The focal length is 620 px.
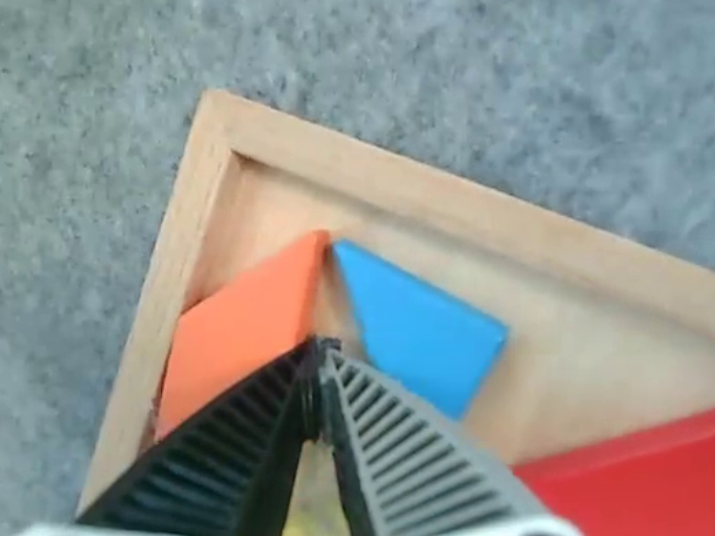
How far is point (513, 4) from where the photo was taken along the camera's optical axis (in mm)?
108

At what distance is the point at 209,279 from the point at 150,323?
17mm

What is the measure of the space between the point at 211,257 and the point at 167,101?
34 millimetres

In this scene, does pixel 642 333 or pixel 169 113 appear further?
pixel 169 113

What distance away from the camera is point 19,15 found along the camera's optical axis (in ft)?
0.440

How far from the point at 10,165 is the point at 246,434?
89mm

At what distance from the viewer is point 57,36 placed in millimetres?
132

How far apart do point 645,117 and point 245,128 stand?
7.1cm

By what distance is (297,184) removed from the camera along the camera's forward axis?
0.398 ft

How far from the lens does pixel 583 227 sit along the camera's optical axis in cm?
10.7

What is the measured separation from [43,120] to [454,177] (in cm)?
9.1

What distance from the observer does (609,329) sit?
0.356ft

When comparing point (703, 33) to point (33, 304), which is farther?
point (33, 304)

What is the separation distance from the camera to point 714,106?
0.102 meters

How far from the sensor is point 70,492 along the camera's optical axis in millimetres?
144

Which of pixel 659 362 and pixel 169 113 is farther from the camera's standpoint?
pixel 169 113

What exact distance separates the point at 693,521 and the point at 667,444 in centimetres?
1.3

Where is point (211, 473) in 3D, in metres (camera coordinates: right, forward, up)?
(-0.021, 0.089, -0.030)

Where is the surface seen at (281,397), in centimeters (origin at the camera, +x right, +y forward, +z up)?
(-1.3, 10.9, -2.3)

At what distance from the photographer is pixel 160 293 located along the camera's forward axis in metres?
0.130

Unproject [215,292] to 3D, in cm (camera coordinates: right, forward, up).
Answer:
(-3.0, 12.9, -0.5)
